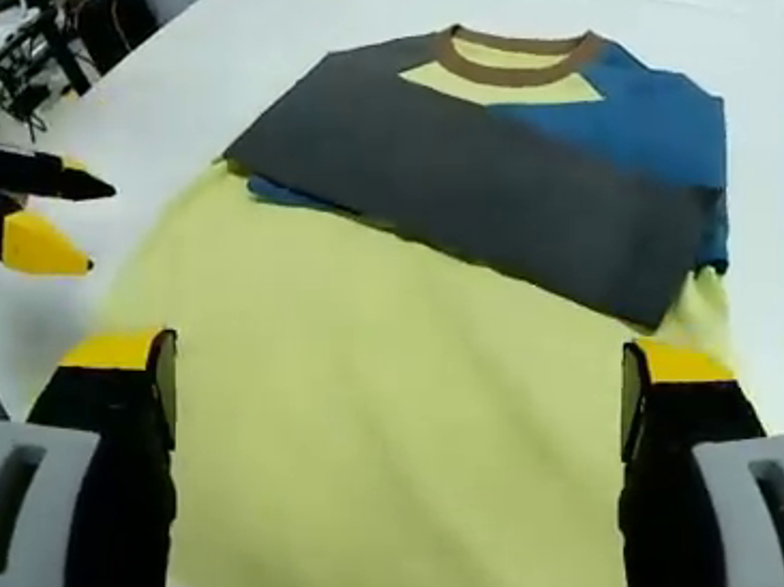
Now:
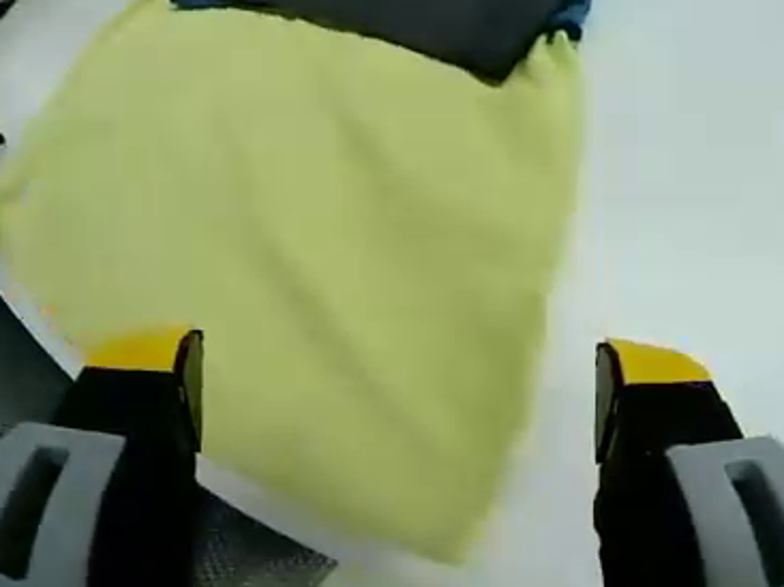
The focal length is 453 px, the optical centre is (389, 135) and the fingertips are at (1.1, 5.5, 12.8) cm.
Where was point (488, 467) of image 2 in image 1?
out of view
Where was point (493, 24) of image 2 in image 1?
[645, 265]
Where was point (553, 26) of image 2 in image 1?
[702, 262]
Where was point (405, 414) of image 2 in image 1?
out of view
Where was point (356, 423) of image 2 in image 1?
out of view
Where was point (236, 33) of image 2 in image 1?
[337, 246]
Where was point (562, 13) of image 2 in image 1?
[710, 245]
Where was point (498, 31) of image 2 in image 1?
[651, 274]
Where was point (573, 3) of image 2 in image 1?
[716, 226]
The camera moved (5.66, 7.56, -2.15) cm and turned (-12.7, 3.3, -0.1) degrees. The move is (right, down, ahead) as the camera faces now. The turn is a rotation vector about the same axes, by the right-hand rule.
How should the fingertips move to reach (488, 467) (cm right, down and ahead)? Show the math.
Same point in image 1: out of view, so can't triangulate
Depth ≈ 11.7 cm
Right of the camera ≈ 3.3 cm
Down from the camera ≈ 10.9 cm
Offset = (right, down, depth) − fingertips = (3.3, 10.9, 11.7) − (1.1, 5.5, 12.8) = (2.2, 5.4, -1.1) cm
Would closing now pinch that exact spot? no
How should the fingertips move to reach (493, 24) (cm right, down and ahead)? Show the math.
Same point in image 1: (645, 265)
Lens distortion: too large to triangulate
Depth ≈ 22.7 cm
Right of the camera ≈ 5.4 cm
Down from the camera ≈ -5.8 cm
Offset = (right, down, depth) − fingertips = (5.4, -5.8, 22.7) − (1.1, 5.5, 12.8) = (4.3, -11.3, 9.9) cm
Would closing now pinch that exact spot? no
